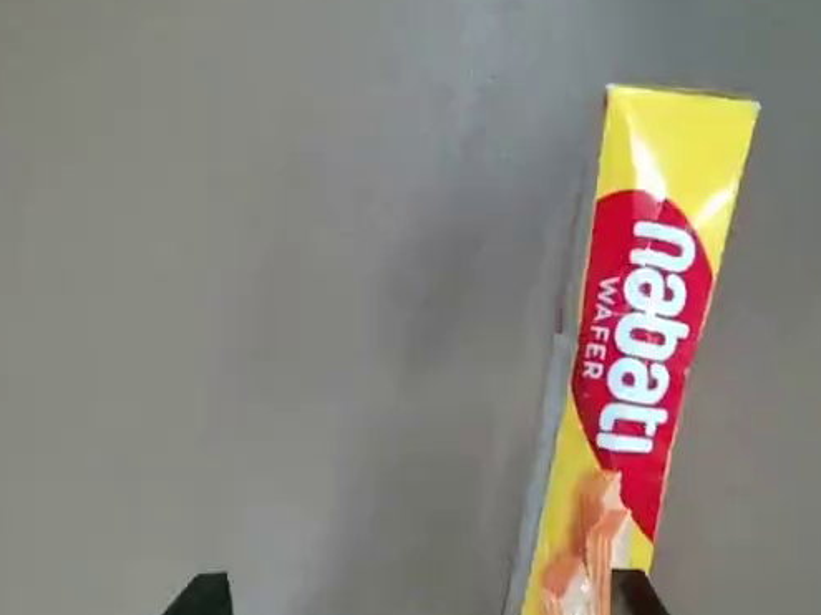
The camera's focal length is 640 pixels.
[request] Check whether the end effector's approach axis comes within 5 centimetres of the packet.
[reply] nope
